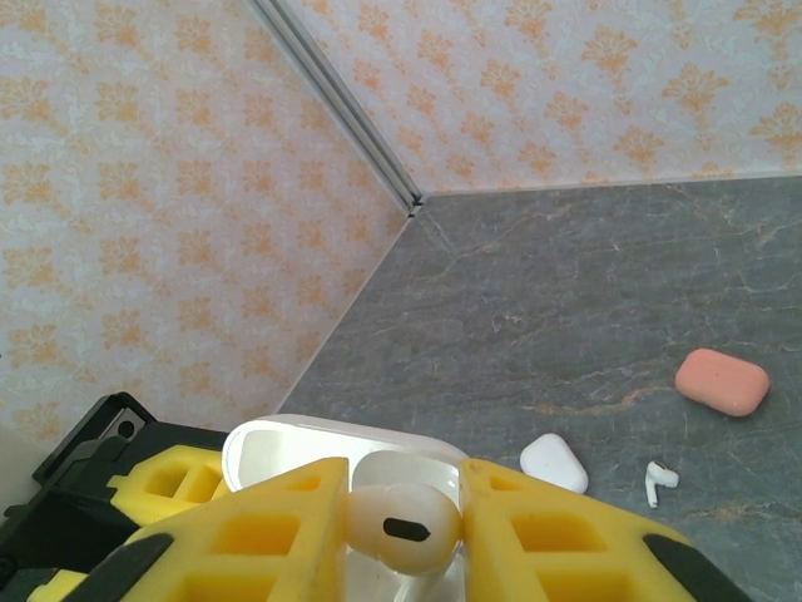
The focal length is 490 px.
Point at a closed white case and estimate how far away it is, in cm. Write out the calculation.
Position in the image: (554, 463)
Opposite edges: (525, 448), (585, 470)
Size in the image = √((585 − 525)² + (470 − 448)²) = 64 px
Real size ≈ 5.3 cm
Distance from the camera = focal length × real size ÷ size in the image = 490 × 5.3 ÷ 64 = 40.6 cm
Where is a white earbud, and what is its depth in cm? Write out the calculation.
Position in the image: (401, 524)
Opposite edges: (403, 483), (403, 573)
Size in the image = 573 − 483 = 90 px
Real size ≈ 1.4 cm
Distance from the camera = focal length × real size ÷ size in the image = 490 × 1.4 ÷ 90 = 7.6 cm
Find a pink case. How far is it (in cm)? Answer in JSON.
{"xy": [722, 381], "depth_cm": 37.6}
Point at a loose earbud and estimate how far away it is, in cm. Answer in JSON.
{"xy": [658, 477], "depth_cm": 36.8}
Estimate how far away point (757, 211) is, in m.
0.478
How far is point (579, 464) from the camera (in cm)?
40.5
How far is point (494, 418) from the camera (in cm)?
49.6
